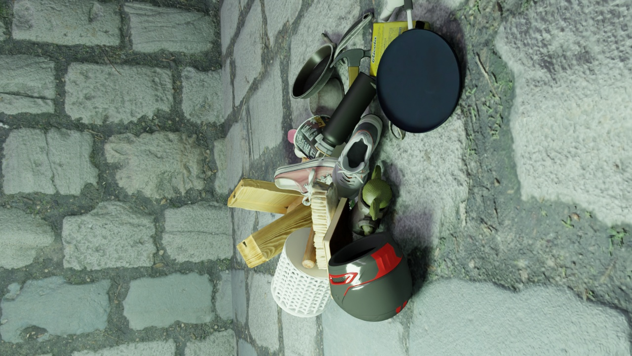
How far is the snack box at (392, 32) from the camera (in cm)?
97.9
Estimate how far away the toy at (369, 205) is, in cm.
106.8
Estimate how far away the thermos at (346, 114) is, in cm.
109.3
